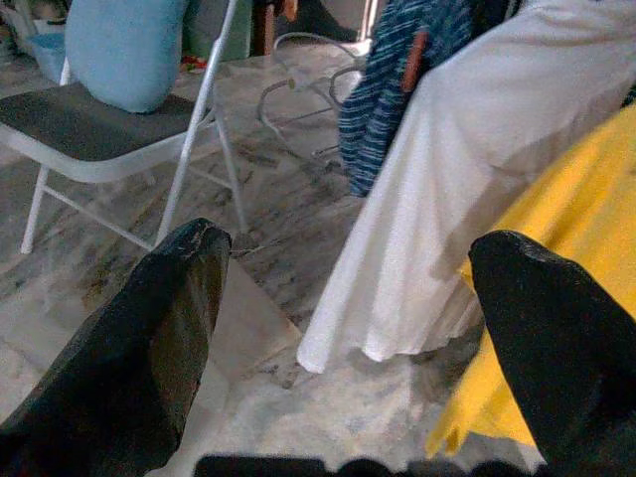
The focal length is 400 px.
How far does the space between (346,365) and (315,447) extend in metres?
0.198

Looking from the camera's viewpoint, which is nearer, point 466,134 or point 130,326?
point 130,326

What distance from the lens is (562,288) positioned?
0.234 feet

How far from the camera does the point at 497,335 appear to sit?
9.1 centimetres

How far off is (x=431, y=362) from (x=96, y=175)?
2.733 feet

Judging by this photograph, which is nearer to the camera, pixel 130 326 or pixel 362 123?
pixel 130 326

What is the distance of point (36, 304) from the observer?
943mm

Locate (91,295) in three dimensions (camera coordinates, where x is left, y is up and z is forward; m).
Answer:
(0.556, -0.152, 0.980)

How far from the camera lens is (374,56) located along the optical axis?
0.504 metres

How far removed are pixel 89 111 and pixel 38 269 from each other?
1.485 feet

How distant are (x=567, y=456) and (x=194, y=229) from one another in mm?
83

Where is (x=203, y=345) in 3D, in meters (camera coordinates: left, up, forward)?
(0.025, -0.025, 0.088)

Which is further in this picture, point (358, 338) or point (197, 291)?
point (358, 338)

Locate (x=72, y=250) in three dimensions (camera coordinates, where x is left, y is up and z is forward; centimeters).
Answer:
(66.6, -4.6, 107.9)

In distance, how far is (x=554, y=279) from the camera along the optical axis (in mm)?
73

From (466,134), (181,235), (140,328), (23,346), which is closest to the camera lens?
(140,328)

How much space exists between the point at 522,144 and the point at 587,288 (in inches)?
18.05

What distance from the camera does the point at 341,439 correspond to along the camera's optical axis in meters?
0.800

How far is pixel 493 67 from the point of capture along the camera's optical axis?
0.420 m

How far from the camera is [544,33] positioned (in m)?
0.408

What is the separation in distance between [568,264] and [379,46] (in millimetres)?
483

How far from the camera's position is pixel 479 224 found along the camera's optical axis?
54.0 centimetres

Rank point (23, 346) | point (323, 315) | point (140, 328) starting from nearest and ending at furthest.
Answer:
point (140, 328), point (323, 315), point (23, 346)
